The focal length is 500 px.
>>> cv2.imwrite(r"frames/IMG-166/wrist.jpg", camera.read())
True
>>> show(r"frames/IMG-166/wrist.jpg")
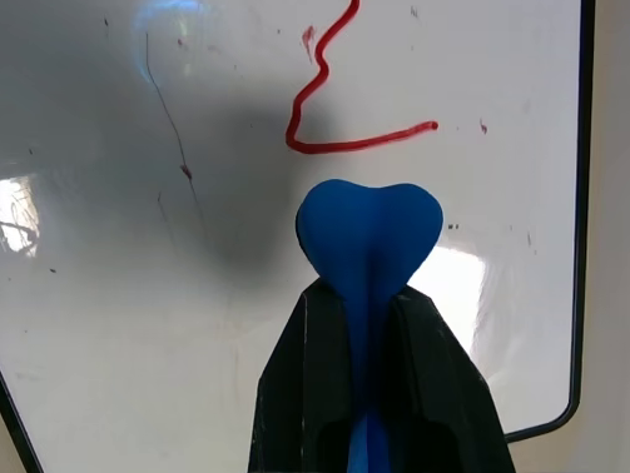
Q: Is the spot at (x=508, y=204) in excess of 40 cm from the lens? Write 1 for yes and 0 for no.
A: 0
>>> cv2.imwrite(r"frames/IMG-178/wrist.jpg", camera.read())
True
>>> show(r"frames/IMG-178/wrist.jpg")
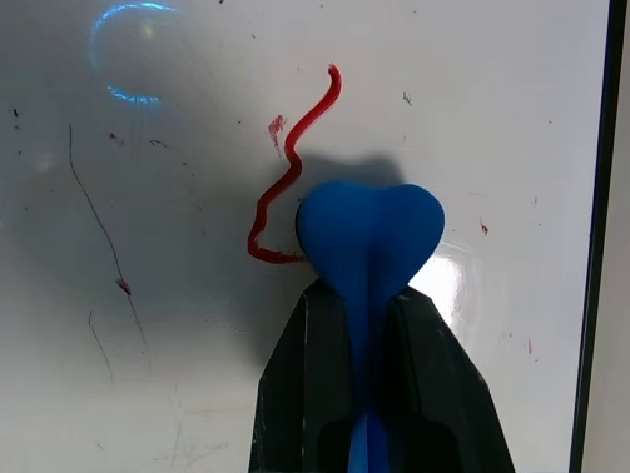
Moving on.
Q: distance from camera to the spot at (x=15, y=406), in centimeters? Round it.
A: Roughly 12 cm.
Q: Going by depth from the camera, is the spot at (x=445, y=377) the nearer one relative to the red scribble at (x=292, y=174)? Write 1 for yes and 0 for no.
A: 1
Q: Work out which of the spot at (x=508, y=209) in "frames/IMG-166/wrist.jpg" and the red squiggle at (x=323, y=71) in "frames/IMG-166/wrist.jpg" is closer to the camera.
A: The red squiggle at (x=323, y=71) in "frames/IMG-166/wrist.jpg".
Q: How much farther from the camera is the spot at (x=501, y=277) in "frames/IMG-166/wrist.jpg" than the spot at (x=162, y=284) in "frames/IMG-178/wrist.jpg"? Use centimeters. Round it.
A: 7 cm.
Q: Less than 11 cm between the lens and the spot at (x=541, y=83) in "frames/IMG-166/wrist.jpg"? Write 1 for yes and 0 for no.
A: 0
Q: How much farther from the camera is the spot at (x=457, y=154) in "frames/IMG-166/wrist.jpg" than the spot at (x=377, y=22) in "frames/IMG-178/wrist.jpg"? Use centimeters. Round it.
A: 6 cm.
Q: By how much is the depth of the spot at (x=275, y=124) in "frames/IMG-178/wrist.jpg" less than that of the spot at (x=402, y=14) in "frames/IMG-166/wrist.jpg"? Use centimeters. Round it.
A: 4 cm.
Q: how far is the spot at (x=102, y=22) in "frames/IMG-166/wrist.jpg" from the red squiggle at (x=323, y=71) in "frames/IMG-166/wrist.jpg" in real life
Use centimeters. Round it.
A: Roughly 6 cm.
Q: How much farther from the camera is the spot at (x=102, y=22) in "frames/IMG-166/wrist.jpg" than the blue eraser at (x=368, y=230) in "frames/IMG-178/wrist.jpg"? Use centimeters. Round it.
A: 3 cm.
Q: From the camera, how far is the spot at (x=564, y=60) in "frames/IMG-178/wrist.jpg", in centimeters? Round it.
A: Roughly 12 cm.
